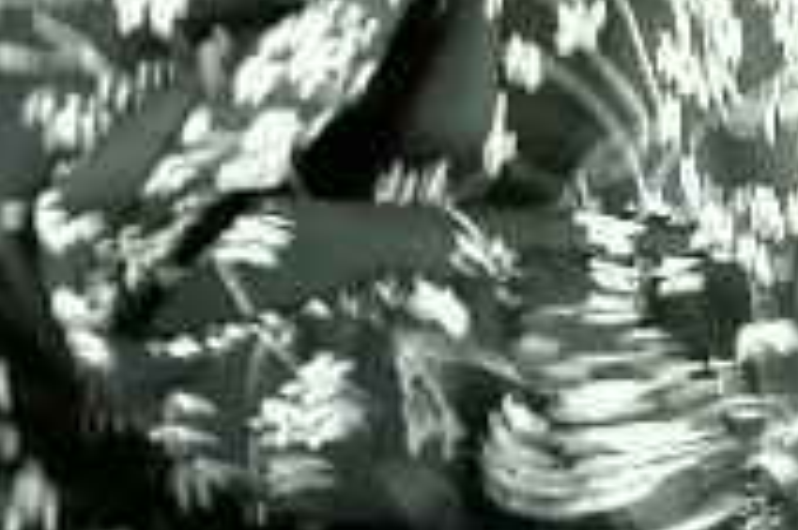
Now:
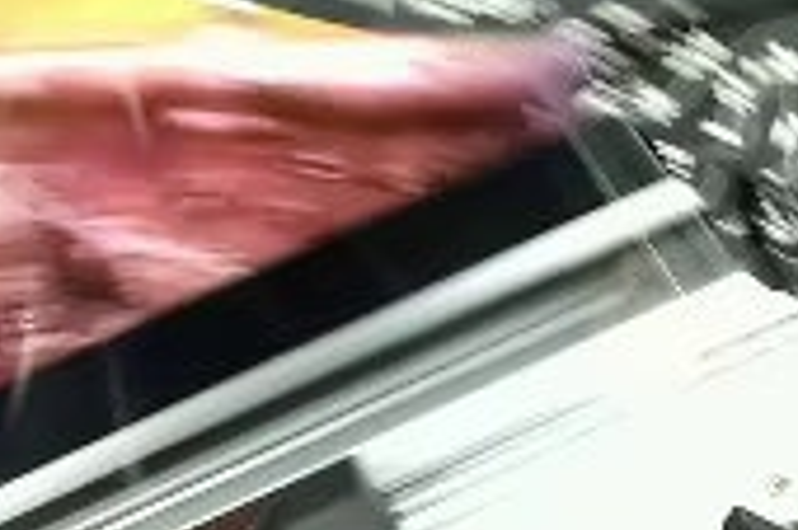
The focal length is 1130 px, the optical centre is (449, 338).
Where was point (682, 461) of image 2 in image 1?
out of view
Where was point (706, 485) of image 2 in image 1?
out of view
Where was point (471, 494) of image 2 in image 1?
out of view
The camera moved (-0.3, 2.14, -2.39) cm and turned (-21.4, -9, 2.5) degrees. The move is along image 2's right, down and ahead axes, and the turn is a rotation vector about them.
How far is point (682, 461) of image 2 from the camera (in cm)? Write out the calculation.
Same point in image 1: out of view, so can't triangulate
Depth ≈ 41.5 cm
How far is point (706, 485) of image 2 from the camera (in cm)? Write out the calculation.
Same point in image 1: out of view, so can't triangulate
Depth ≈ 42.5 cm
